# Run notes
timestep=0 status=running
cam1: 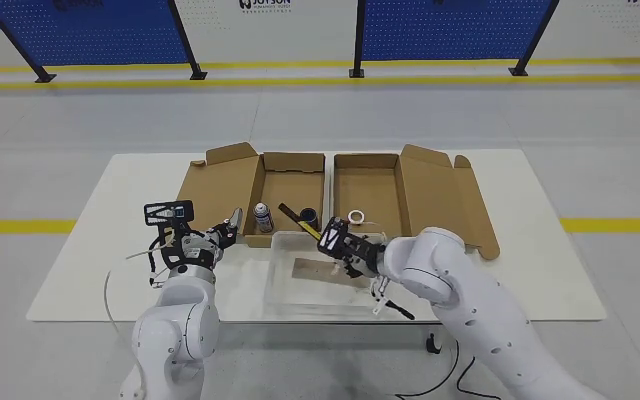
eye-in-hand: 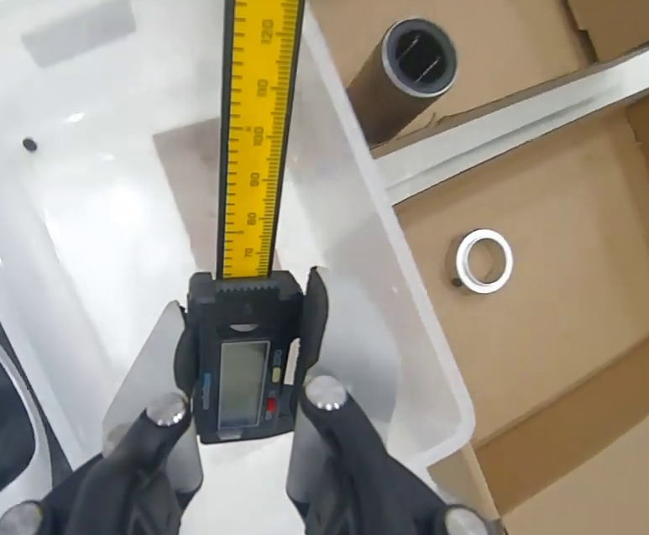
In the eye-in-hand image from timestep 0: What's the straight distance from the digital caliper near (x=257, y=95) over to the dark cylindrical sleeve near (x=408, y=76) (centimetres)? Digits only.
21.9
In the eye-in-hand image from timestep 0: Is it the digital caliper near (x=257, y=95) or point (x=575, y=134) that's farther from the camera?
point (x=575, y=134)
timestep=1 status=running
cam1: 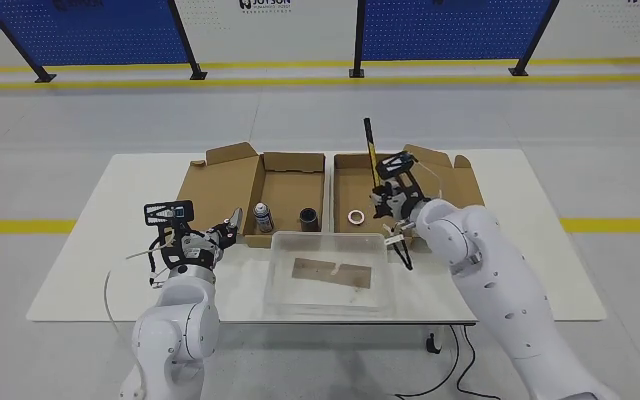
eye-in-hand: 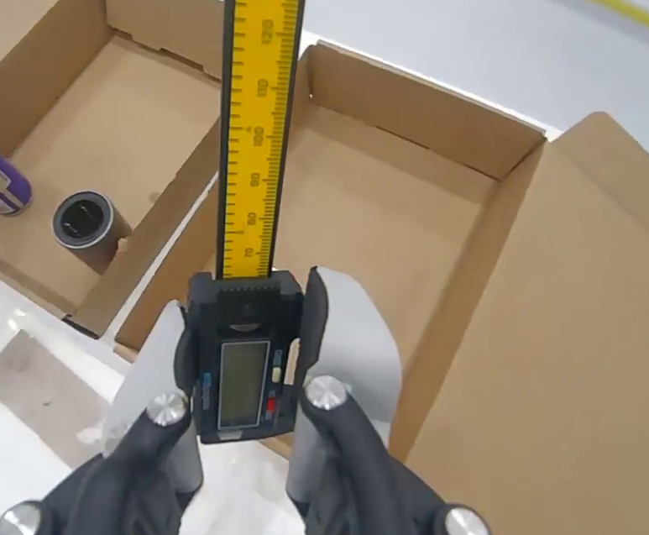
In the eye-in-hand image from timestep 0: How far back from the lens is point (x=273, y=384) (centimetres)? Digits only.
11.8
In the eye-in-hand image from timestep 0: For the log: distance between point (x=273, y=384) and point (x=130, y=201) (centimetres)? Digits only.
20.4
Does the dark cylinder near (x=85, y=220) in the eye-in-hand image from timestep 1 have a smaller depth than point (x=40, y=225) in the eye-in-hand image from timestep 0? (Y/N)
N
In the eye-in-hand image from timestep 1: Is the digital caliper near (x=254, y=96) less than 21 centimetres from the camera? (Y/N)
Y
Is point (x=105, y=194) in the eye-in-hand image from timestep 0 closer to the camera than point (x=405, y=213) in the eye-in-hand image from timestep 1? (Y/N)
Y
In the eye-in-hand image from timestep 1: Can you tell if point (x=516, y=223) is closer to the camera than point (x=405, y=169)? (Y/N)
Y
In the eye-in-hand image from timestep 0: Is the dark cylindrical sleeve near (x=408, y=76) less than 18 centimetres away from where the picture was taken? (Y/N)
N
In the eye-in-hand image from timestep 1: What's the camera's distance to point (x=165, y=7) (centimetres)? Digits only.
39.4
